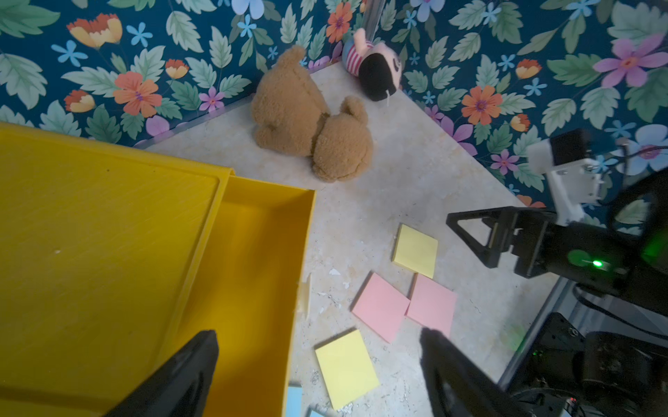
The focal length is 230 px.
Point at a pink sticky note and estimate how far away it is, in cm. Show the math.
Pixel: (381, 304)
Endpoints: (361, 292), (401, 322)
Span in pixels = sqrt((401 - 361)**2 + (322 - 292)**2) = 50 px
Real span ~ 8.2 cm
Depth = focal length * real span / span in pixels = 230 * 8.2 / 50 = 37.7 cm
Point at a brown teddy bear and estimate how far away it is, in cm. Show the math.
Pixel: (297, 129)
Endpoints: (261, 79), (363, 171)
Span in pixels = sqrt((363 - 261)**2 + (171 - 79)**2) = 137 px
Real span ~ 23.2 cm
Depth = focal length * real span / span in pixels = 230 * 23.2 / 137 = 38.9 cm
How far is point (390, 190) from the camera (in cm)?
51.1
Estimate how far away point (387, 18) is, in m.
0.64
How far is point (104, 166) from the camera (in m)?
0.20
